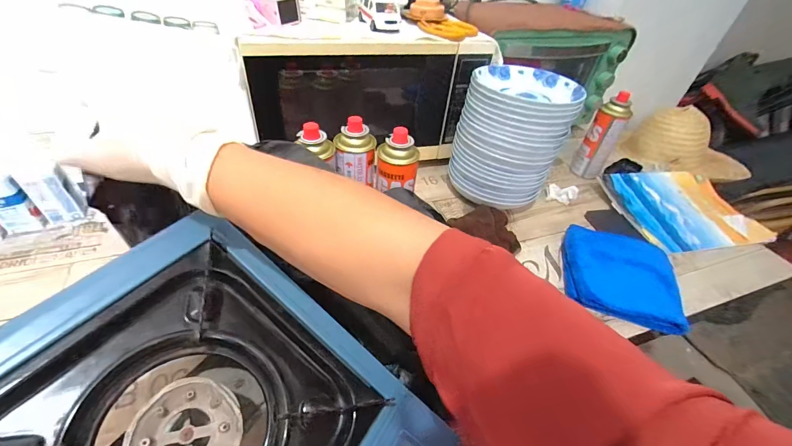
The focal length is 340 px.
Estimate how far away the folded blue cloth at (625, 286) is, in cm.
57.5
